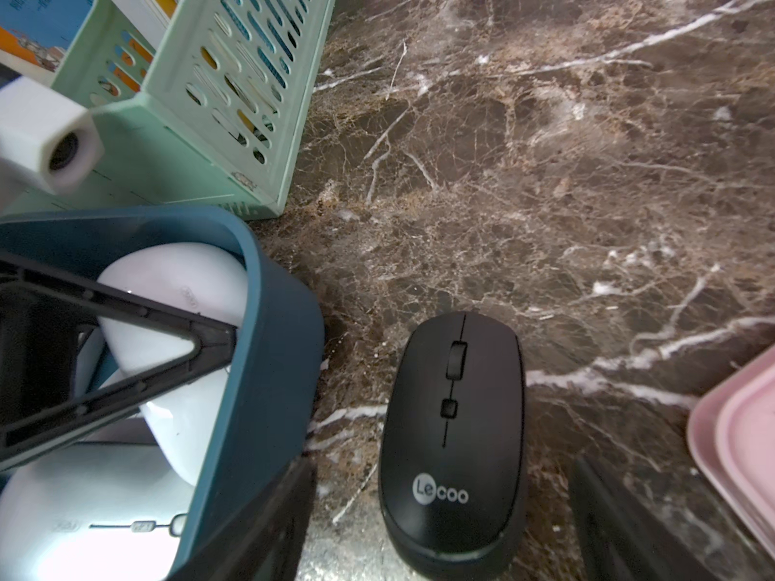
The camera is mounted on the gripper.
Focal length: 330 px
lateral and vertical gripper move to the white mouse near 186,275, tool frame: 4.3 inches to the left, 1.2 inches up
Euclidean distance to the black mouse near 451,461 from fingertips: 1.0 inches
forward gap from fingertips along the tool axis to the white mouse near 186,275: 2.6 inches
